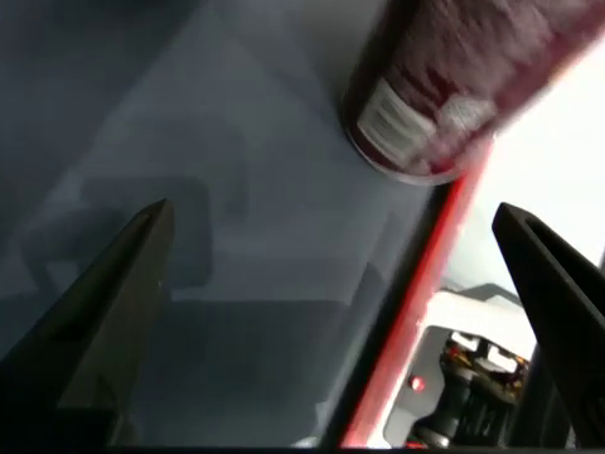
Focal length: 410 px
<question>Between point (450, 173) and point (257, 435), how far is it? (Unit: cm) A rough figure will do.</question>
<answer>13 centimetres</answer>
<question>does point (456, 47) sit closer to the lens than point (344, 153) does</question>
<answer>Yes</answer>
<question>Can you tell me whether point (222, 130) or point (257, 435) is closer to the camera?</question>
<answer>Point (257, 435)</answer>
<question>Which is nearer in depth, point (497, 68) or point (450, 173)?</question>
<answer>Point (497, 68)</answer>
<question>Please report the distance between the lens and point (243, 179). (Unit: cm) A rough figure will do.</question>
<answer>18 centimetres</answer>
